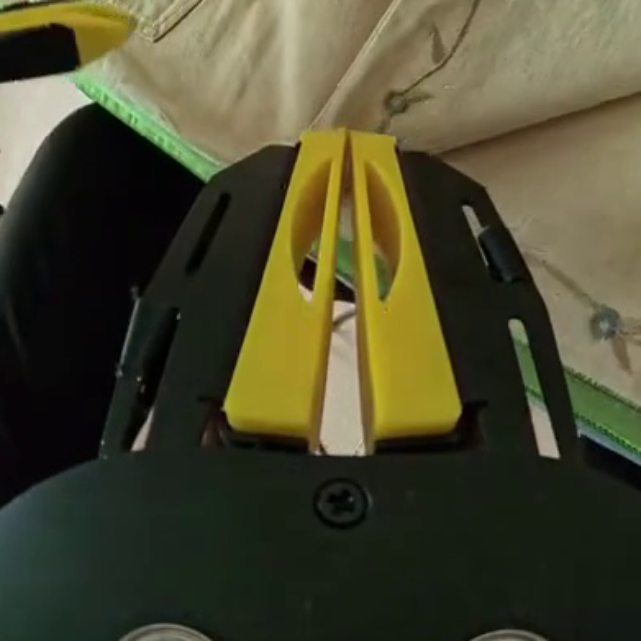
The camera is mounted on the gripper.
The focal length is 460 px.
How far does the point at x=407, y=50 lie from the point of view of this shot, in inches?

Somewhere near 8.6 inches.

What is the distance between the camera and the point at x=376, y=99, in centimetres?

23.3 centimetres.

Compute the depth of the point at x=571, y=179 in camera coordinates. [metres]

Depth: 0.197 metres.

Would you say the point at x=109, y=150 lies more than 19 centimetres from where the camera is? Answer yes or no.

Yes

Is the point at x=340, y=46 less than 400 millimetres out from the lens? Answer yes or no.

Yes

